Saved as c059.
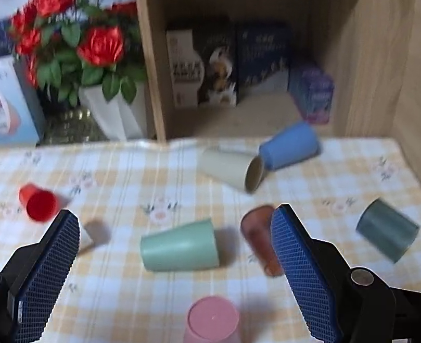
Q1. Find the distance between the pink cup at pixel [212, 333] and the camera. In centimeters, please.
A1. about 28.5 centimeters

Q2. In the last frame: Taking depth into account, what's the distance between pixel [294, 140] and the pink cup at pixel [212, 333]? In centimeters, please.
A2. about 41.6 centimeters

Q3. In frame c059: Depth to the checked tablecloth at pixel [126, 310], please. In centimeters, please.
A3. about 40.7 centimeters

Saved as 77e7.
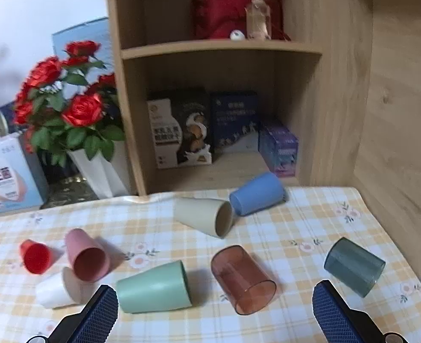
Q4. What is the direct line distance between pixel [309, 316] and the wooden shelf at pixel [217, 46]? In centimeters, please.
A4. about 49.2 centimeters

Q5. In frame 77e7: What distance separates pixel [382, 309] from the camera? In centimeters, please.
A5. about 31.6 centimeters

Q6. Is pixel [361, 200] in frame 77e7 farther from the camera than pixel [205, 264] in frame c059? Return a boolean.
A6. true

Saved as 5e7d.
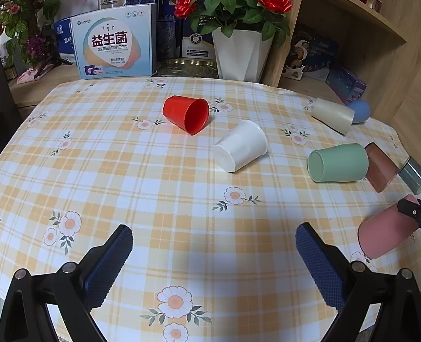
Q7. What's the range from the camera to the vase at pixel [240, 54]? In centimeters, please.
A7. about 43.9 centimeters

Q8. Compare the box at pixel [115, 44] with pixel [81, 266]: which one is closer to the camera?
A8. pixel [81, 266]

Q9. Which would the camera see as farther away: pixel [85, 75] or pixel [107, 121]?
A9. pixel [85, 75]

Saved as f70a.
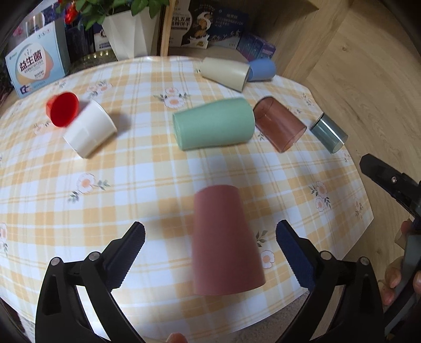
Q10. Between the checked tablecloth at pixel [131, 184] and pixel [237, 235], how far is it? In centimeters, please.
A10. about 14.3 centimeters

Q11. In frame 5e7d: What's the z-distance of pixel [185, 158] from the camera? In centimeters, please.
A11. about 31.8 centimeters

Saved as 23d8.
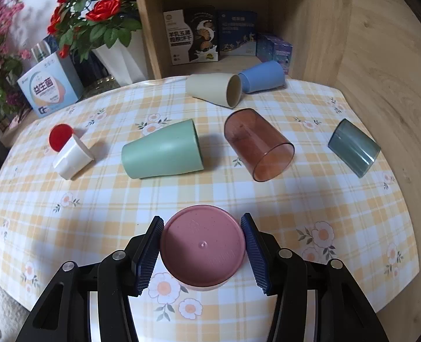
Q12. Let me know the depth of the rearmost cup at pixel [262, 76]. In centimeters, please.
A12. about 35.3 centimeters

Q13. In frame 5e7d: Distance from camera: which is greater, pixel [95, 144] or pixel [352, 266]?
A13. pixel [95, 144]

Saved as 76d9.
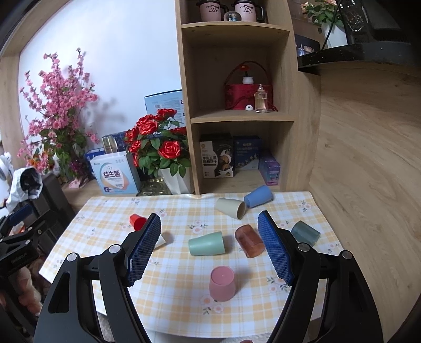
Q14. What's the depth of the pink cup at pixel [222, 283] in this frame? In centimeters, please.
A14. about 28.8 centimeters

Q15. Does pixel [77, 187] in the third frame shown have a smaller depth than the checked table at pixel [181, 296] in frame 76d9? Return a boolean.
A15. true

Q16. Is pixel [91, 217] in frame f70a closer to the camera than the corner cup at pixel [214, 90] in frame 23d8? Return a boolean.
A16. true

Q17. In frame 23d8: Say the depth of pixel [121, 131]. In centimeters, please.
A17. about 32.6 centimeters

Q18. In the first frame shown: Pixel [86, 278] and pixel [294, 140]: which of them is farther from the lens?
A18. pixel [294, 140]

